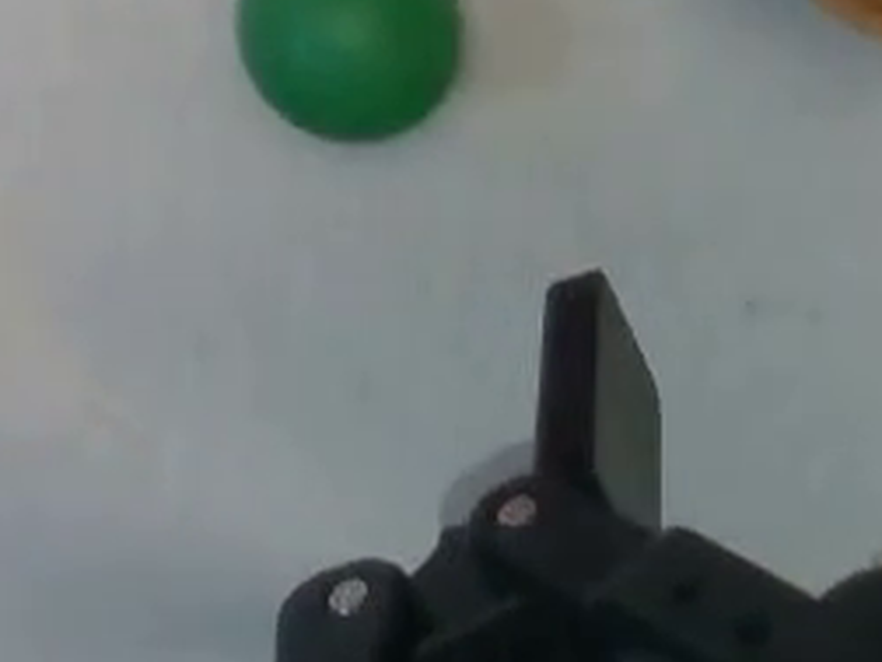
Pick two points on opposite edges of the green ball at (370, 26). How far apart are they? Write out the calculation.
Physical span ≈ 4.1 cm
Endpoints: (239, 26), (460, 26)
Apparent span = 460 − 239 = 221 px
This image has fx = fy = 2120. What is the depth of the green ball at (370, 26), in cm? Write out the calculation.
Depth = focal length × physical span ÷ apparent span = 2120 × 4.1 ÷ 221 = 39.3 cm
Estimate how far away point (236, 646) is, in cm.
54.3
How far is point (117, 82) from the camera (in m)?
0.446
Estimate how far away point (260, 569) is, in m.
0.528
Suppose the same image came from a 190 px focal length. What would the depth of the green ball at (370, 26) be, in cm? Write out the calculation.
Depth = focal length × physical span ÷ apparent span = 190 × 4.1 ÷ 221 = 3.5 cm
